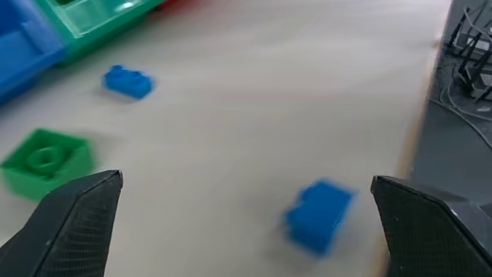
If image x increased to the left instead, would the x of the small blue studded plastic brick at [129, 82] minus the x of the green block at [52, 158] be negative or positive?
negative

To bring the small blue studded plastic brick at [129, 82] toward the green block at [52, 158], should the gripper drag it rightward in the image?
no

After a quarter turn clockwise of the image, which of the green block at [52, 158] or the small blue studded plastic brick at [129, 82] lies closer to the left edge?
the green block

